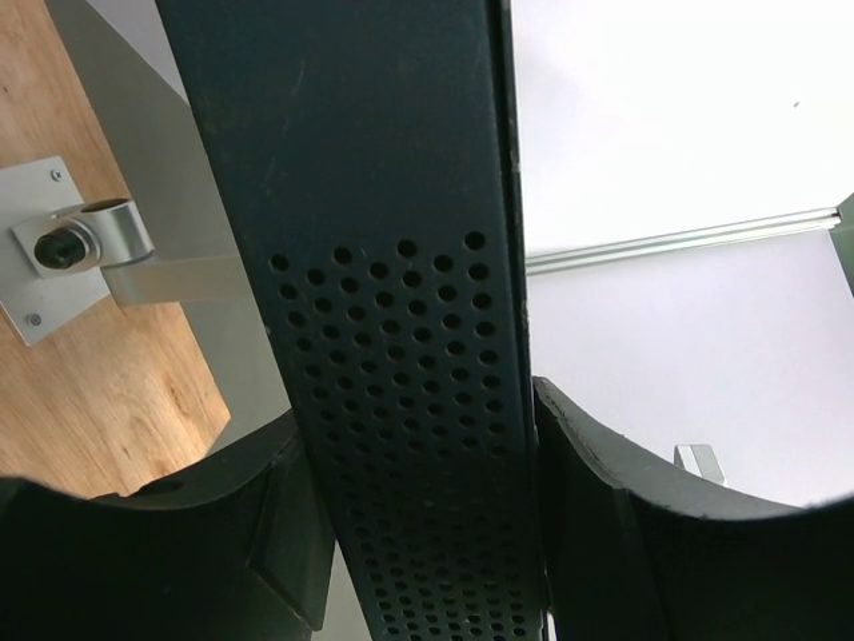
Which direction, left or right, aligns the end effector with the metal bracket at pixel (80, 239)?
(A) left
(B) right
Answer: A
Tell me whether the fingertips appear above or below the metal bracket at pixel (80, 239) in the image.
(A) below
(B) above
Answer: A
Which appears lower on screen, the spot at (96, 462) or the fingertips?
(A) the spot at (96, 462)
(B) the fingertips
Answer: A
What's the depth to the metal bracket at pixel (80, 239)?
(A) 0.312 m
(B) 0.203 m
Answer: A
